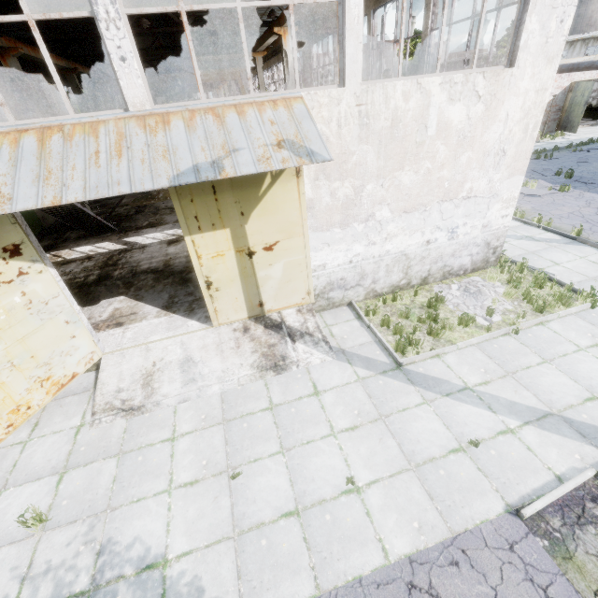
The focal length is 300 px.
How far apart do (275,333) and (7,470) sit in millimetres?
5869

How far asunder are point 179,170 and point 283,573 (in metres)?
6.03

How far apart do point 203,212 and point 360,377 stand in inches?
197

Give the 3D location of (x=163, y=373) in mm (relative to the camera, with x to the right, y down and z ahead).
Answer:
(-3247, 1774, 7141)

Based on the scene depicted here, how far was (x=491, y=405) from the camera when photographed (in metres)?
5.81

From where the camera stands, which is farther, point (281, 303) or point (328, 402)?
point (281, 303)

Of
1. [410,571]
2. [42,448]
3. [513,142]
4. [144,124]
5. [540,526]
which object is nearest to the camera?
[410,571]

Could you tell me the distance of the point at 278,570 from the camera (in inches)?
161

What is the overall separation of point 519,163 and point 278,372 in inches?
335

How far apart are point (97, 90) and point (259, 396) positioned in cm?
4314

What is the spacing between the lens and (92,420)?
21.0 ft

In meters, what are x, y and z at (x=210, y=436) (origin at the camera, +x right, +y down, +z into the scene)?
(-1.73, 2.70, 5.86)

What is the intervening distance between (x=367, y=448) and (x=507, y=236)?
35.0ft

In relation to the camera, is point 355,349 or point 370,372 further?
point 355,349

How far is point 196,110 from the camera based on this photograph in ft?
17.6

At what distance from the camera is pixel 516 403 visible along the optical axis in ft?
19.1

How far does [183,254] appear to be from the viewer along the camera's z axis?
1234 cm

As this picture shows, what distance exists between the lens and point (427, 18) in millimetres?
9930

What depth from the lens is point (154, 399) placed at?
668cm

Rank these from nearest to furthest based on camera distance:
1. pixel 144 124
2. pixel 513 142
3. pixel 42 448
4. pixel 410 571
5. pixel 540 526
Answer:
pixel 410 571, pixel 540 526, pixel 144 124, pixel 42 448, pixel 513 142

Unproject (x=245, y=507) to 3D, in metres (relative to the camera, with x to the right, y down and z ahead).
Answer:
(-0.86, 3.33, 4.77)

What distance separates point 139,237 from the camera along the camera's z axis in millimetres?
14555

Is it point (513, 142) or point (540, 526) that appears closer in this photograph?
point (540, 526)
